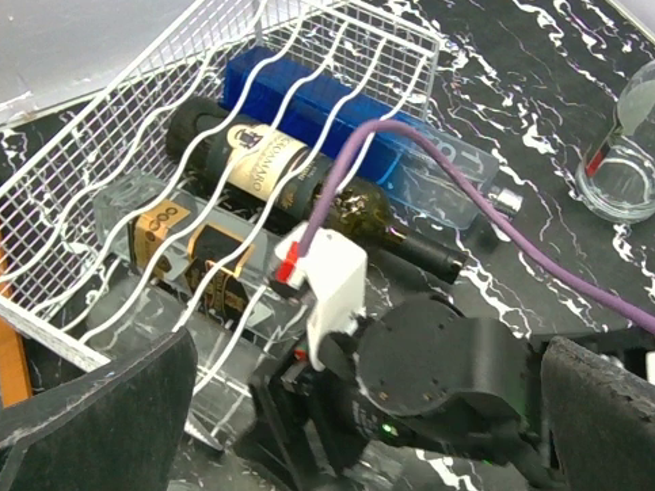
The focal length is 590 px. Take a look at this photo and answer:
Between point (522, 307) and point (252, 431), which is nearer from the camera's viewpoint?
point (252, 431)

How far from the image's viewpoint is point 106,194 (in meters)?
0.52

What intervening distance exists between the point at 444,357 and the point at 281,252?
0.406 feet

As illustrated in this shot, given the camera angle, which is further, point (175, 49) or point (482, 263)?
point (175, 49)

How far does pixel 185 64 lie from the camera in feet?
2.27

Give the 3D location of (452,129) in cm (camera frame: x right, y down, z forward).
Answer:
(13.9, -12.8, 64.4)

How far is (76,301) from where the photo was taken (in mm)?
542

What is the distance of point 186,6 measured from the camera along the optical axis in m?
0.67

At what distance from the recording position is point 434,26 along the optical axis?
72.4cm

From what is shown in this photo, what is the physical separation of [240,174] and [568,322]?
33.0cm

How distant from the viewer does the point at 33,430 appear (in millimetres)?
85

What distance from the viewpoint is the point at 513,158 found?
0.63m

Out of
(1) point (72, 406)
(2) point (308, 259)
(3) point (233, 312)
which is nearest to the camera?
(1) point (72, 406)

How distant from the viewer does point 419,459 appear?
47.4 cm

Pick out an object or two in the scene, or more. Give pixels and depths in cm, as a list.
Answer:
- dark bottles (277, 175): 51.6 cm

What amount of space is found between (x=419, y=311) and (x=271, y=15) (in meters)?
0.55

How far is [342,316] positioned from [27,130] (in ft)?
1.52

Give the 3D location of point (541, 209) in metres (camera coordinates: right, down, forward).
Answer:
(0.223, -0.037, 0.594)
